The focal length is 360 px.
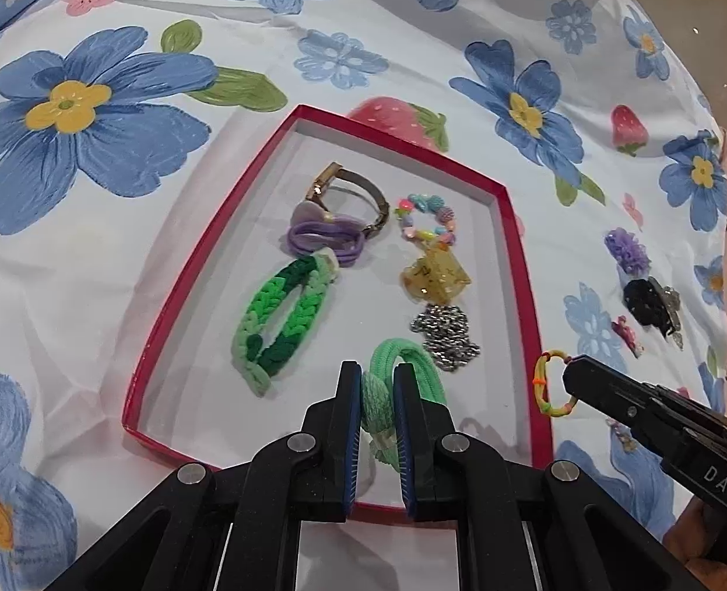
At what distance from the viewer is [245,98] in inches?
10.98

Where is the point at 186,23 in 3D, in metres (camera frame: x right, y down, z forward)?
(-0.206, -0.306, 0.285)

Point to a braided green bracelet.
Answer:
[281,319]

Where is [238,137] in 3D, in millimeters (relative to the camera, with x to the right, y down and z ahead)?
(-101, -125, 254)

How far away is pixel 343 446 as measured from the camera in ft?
0.26

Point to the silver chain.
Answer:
(447, 334)

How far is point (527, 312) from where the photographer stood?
0.772 ft

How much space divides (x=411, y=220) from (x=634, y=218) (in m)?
0.56

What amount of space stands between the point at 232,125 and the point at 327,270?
6.24 inches

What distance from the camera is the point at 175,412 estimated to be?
0.14 metres

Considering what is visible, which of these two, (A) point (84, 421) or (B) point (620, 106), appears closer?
(A) point (84, 421)

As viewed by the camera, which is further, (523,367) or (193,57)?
(193,57)

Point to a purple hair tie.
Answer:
(322,240)

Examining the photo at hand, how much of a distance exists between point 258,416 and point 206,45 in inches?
14.31

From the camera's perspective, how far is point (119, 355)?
5.73 inches

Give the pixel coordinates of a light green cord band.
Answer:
(392, 365)

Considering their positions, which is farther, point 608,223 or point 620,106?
point 620,106

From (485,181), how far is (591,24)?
46.8 centimetres

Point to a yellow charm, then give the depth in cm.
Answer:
[436, 278], 22.5 cm

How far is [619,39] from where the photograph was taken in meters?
0.41

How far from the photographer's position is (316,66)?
35.3 cm

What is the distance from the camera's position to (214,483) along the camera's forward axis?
0.07 m

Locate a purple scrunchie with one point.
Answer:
(625, 248)
